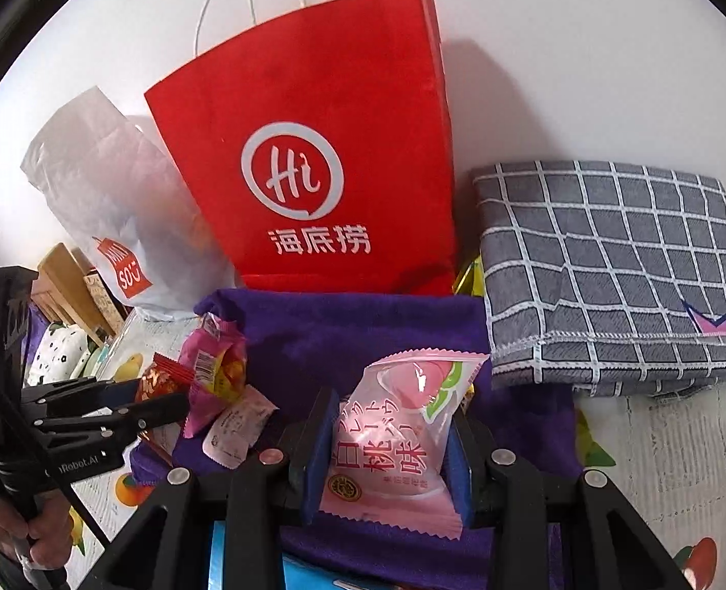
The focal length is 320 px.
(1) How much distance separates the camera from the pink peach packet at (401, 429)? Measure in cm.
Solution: around 9.1 cm
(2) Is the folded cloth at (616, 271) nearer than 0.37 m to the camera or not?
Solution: yes
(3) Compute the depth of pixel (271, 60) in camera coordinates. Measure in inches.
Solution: around 6.1 in
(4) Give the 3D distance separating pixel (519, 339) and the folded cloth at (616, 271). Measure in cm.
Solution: around 11.9 cm
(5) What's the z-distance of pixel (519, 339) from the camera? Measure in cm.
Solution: around 18.8 cm
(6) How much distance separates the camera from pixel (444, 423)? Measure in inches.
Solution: around 3.6 in
